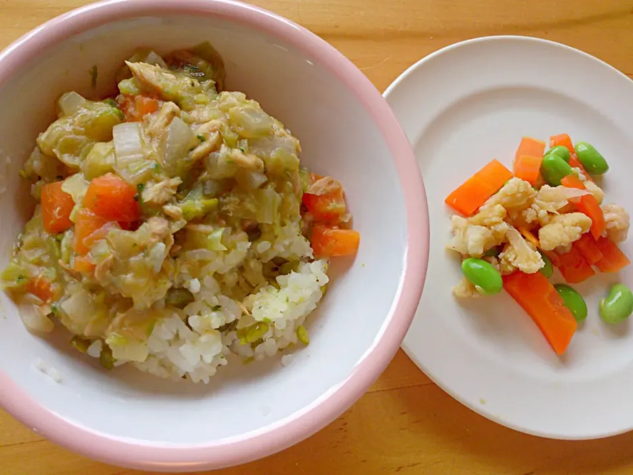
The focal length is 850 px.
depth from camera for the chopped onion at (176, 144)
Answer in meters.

0.238 metres

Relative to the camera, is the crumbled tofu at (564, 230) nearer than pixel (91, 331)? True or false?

false

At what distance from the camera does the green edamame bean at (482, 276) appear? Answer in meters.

0.306 metres

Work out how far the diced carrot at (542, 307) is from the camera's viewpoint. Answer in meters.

0.314 metres

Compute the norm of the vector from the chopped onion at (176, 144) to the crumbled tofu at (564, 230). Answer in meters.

0.156 metres

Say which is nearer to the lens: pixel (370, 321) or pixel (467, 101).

pixel (370, 321)

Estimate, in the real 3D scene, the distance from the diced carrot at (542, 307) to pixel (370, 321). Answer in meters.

0.096 metres

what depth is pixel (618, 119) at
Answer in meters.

0.347 metres

